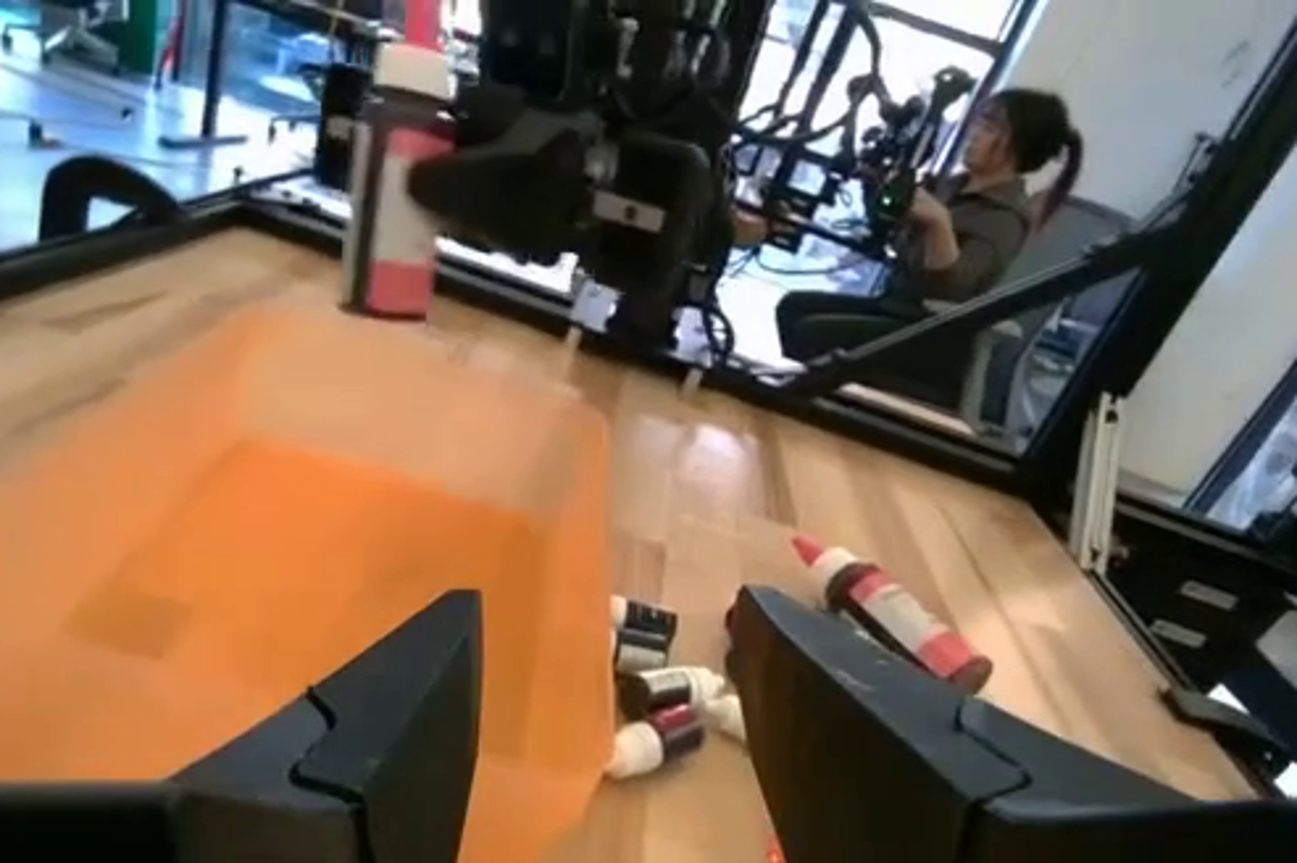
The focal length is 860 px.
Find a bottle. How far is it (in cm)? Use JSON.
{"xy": [866, 595], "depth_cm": 42.9}
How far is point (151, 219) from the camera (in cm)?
63.2
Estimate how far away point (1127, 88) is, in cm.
323.2
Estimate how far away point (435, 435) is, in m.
0.442
